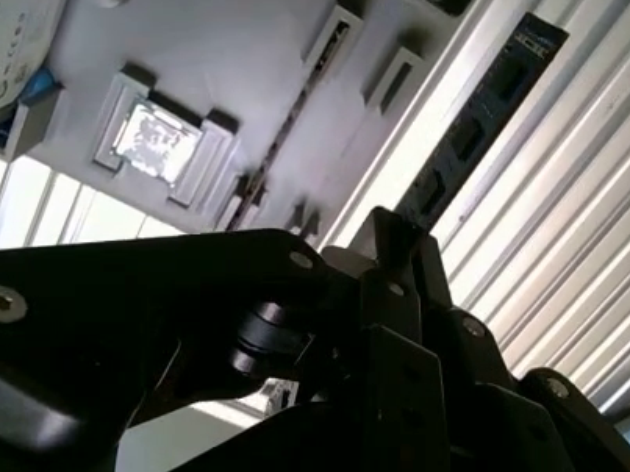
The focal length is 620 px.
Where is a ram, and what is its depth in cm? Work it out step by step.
Position in the image: (493, 108)
Endpoints: (413, 219), (547, 23)
Apparent size = √((547 - 413)² + (219 - 23)²) = 237 px
Real size ≈ 5.4 cm
Distance = focal length · real size / apparent size = 620 · 5.4 / 237 = 14.1 cm
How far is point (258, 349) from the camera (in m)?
0.105
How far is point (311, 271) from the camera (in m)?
0.110
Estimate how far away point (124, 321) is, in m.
0.079
